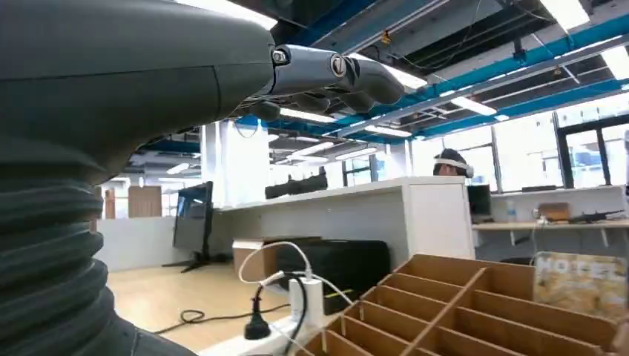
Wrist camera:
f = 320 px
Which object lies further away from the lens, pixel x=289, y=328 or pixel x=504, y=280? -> Pixel x=289, y=328 is further.
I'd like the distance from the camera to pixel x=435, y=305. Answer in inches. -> Roughly 10.8 inches from the viewpoint.
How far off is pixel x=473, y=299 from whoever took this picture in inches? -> Close to 10.2 inches.
